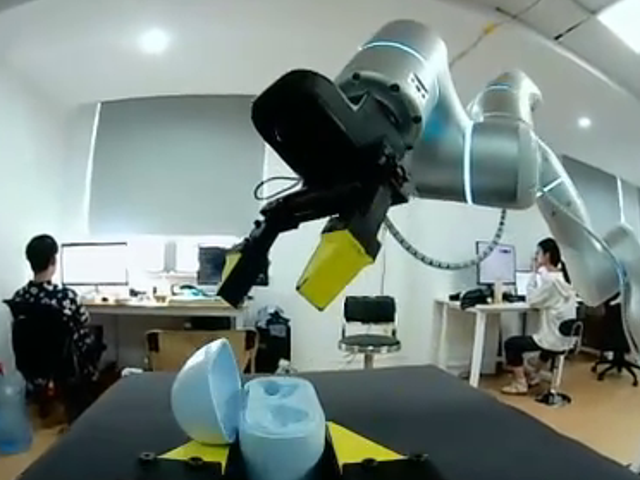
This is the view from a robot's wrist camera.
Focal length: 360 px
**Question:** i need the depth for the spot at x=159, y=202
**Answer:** 267.9 centimeters

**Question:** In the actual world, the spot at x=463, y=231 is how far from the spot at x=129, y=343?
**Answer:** 288.0 centimeters

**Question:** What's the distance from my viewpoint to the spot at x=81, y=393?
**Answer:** 164.7 centimeters

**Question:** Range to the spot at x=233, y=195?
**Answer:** 281.2 centimeters

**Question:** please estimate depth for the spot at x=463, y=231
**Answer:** 299.7 centimeters

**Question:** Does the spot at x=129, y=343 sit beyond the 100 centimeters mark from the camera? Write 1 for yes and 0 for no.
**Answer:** 1

